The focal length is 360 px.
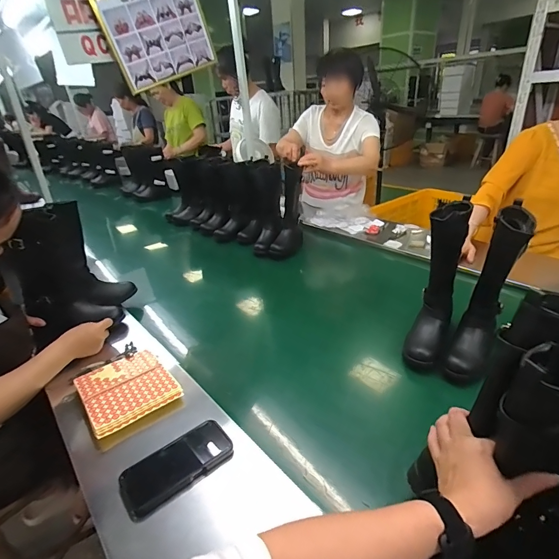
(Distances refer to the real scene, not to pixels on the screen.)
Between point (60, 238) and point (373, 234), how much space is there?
3.488 feet

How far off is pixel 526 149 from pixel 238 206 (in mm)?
1082

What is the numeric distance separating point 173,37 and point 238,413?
1913 mm

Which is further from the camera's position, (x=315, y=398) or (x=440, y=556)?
(x=315, y=398)

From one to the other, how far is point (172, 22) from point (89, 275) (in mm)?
1089

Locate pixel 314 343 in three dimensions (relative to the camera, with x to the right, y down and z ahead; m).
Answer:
(0.213, 0.385, 2.156)

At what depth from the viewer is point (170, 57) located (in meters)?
1.42

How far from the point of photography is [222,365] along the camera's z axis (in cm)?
200.9

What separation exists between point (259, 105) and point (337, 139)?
69.9 cm

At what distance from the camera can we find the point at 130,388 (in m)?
0.70

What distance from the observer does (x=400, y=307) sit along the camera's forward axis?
6.681 feet

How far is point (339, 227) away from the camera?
149.6 centimetres

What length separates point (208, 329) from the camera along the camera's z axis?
1922 millimetres

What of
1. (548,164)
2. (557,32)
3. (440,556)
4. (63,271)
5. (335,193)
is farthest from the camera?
(557,32)

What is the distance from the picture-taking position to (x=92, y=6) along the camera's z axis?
126.4 cm

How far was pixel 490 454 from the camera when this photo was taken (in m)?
0.39

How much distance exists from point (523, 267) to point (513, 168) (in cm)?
39.2

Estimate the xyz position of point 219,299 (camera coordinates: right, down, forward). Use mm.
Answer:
(-311, 105, 1840)

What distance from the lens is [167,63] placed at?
1.42 meters

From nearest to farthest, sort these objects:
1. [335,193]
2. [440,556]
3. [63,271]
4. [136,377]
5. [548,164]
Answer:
[440,556]
[136,377]
[63,271]
[548,164]
[335,193]

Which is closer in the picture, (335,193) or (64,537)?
(64,537)

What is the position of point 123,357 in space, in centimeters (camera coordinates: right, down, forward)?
(-34.9, 17.6, 79.9)

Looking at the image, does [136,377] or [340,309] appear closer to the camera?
[136,377]
